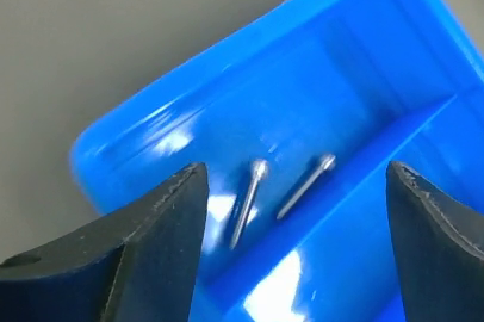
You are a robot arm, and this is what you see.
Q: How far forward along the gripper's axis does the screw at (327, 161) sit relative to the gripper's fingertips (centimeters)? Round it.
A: About 8 cm.
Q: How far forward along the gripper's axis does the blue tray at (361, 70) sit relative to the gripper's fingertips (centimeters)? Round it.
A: About 14 cm.
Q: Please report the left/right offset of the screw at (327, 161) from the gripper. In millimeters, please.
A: 19 mm right, roughly.
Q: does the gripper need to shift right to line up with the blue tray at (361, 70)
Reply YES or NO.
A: YES
